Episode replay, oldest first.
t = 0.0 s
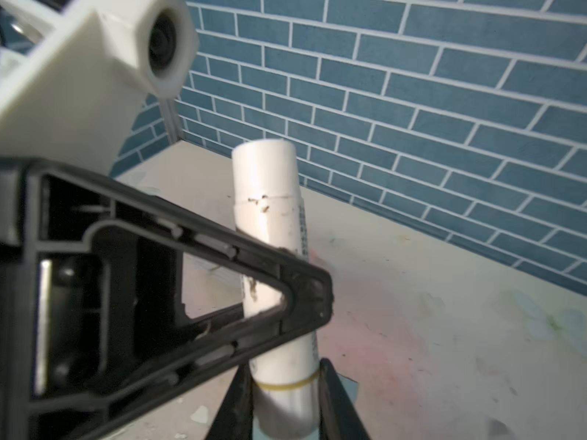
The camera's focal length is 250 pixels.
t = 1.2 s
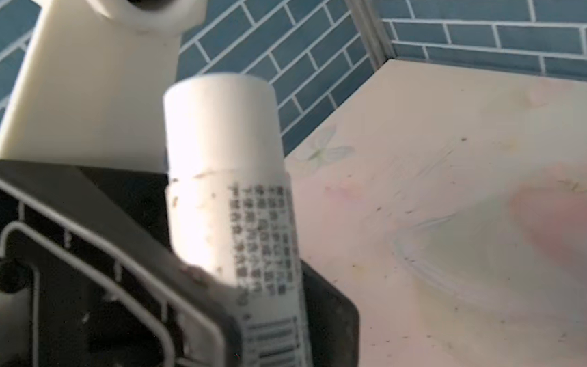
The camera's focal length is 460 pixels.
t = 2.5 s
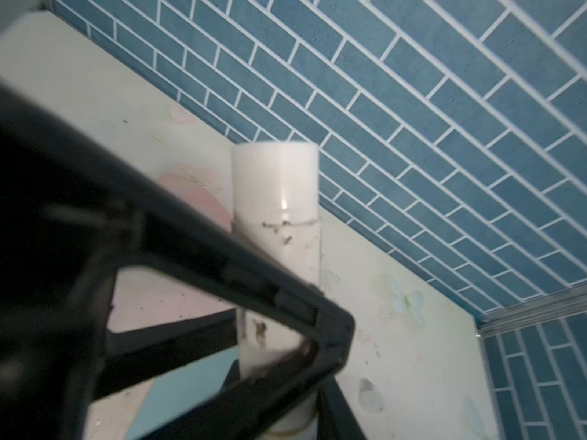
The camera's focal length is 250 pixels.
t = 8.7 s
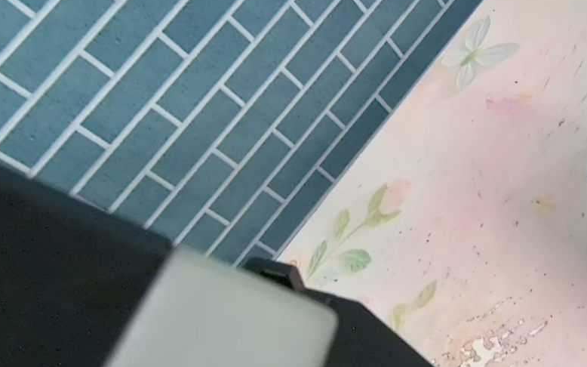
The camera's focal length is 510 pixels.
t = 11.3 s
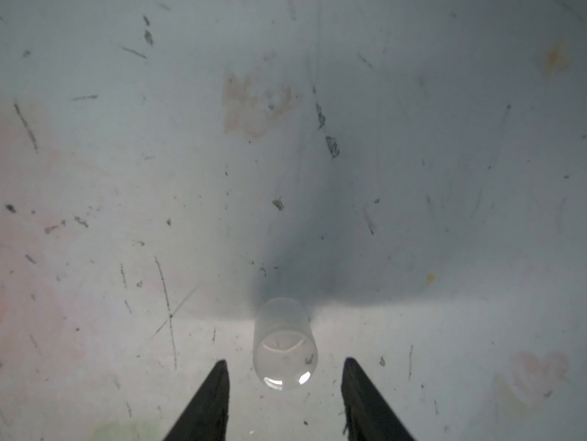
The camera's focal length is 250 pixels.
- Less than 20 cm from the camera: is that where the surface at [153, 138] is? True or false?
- true
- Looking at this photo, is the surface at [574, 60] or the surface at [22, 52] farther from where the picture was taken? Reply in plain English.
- The surface at [574, 60] is more distant.
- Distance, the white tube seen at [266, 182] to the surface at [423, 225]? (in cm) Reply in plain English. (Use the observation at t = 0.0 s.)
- Roughly 56.0 cm in a straight line.
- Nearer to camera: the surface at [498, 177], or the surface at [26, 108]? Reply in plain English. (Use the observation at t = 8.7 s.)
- The surface at [498, 177] is closer.
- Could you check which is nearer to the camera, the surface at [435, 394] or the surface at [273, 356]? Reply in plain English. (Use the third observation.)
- The nearer one is the surface at [273, 356].
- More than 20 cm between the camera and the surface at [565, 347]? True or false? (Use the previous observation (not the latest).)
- true
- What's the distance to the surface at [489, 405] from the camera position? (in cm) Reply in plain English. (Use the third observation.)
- It's roughly 49.0 cm from the lens.
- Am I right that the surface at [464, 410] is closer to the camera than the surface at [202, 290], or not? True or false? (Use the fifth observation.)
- false
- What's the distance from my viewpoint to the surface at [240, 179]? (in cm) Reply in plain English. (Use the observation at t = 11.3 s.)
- 10.5 cm.
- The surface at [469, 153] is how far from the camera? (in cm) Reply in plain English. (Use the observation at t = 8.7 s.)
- It's about 51.6 cm away.
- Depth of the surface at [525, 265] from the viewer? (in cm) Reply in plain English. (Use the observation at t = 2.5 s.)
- About 53.3 cm from the camera.
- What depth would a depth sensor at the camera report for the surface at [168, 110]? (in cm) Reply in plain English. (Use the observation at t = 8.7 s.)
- It's 65.2 cm away.
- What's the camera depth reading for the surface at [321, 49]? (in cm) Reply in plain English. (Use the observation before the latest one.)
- Roughly 67.6 cm.
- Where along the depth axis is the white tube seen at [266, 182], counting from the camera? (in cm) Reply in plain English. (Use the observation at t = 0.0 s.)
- That's 8.1 cm.
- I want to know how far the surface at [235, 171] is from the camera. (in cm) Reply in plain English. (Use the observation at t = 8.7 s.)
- 70.3 cm from the camera.
